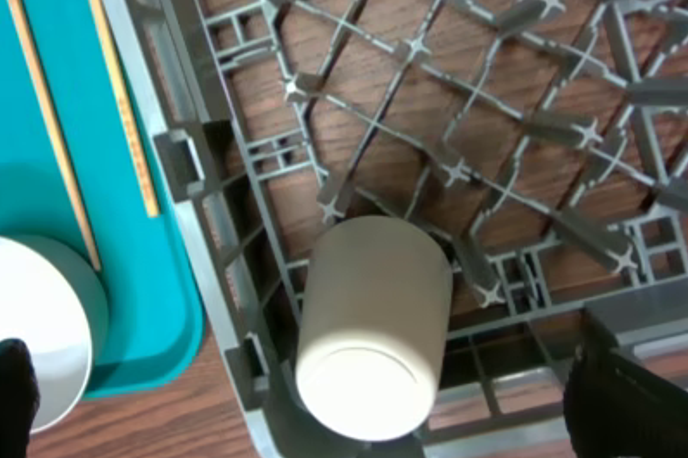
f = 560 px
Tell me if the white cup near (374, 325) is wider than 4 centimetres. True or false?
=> true
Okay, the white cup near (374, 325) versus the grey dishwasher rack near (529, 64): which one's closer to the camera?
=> white cup
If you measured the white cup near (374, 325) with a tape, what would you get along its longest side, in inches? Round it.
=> 4
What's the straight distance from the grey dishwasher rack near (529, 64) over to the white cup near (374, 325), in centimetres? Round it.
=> 17
